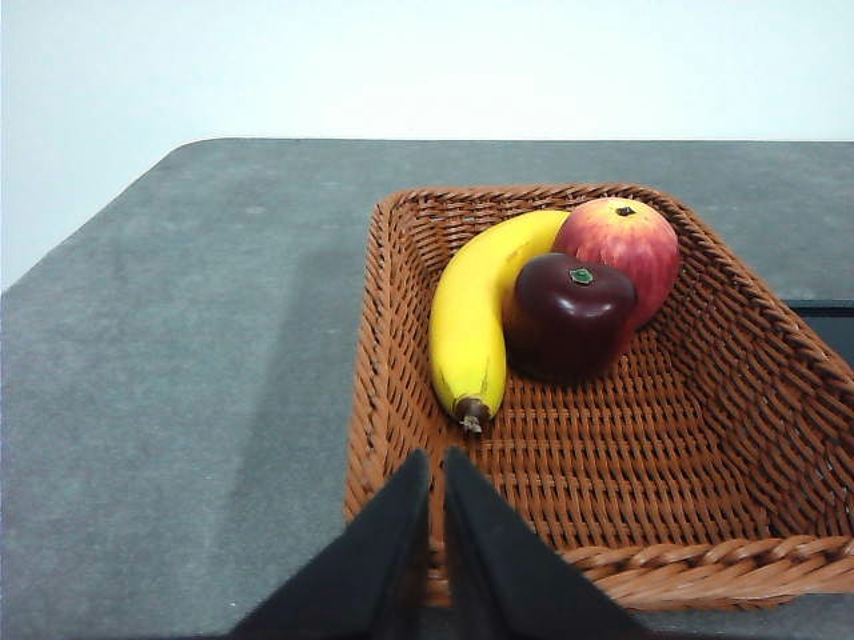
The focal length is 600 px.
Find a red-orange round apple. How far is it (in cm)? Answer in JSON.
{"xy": [618, 232], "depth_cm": 31.6}
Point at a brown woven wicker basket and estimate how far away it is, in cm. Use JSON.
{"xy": [689, 476], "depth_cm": 26.0}
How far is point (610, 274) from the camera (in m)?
0.290
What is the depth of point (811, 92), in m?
0.682
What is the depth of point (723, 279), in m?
0.309
